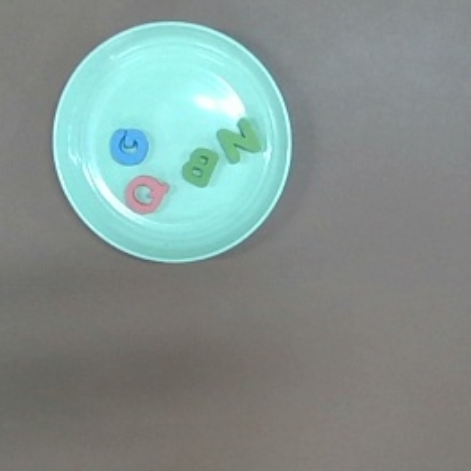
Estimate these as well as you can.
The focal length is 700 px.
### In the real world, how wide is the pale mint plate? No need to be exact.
197 mm

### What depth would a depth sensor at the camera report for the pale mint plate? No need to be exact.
594 mm

